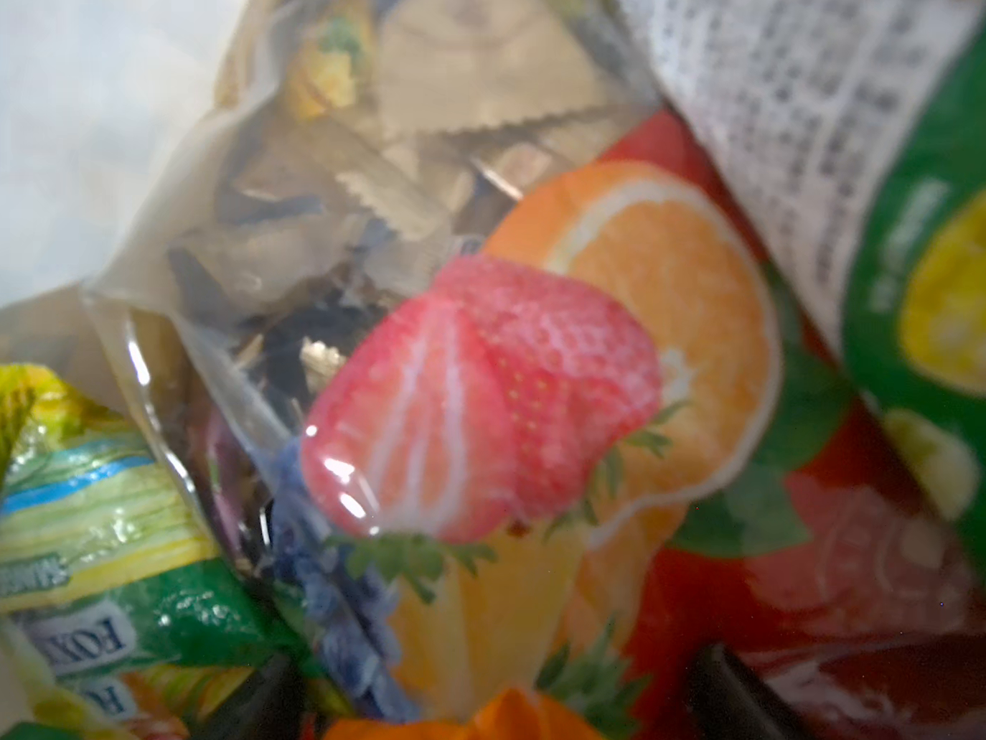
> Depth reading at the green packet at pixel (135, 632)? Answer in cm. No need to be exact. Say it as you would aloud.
nine centimetres
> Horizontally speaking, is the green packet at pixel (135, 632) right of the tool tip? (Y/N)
N
